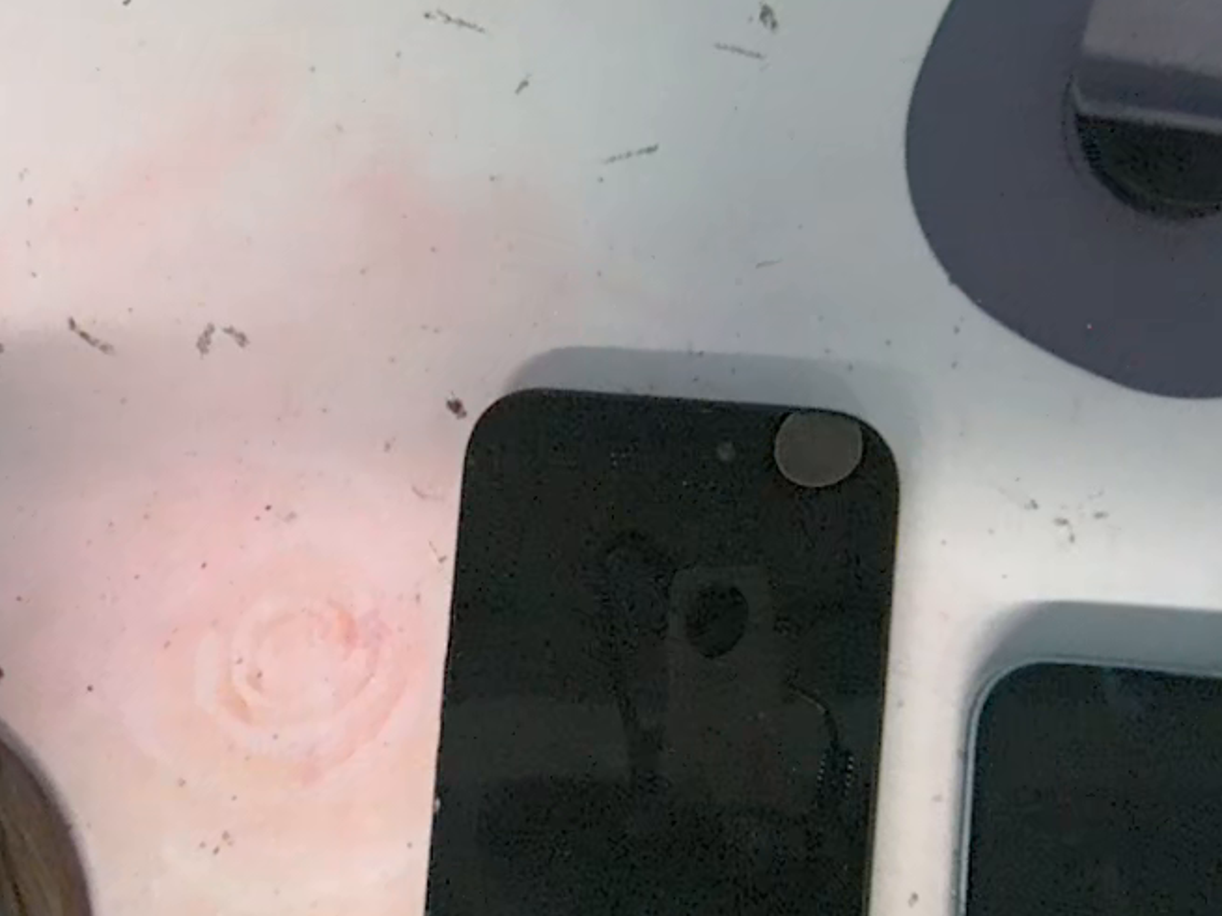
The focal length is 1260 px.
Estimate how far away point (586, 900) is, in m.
0.208
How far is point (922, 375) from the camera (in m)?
0.215
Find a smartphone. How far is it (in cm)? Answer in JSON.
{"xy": [1209, 832], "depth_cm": 19.8}
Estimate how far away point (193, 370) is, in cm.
23.0
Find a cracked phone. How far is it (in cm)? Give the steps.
Pixel: (674, 538)
Opposite edges: (430, 878), (865, 912)
Span in pixels = sqrt((865 - 430)**2 + (912 - 878)**2) = 436 px
Physical span ~ 7.1 cm
Depth = focal length * physical span / span in pixels = 1260 * 7.1 / 436 = 20.5 cm
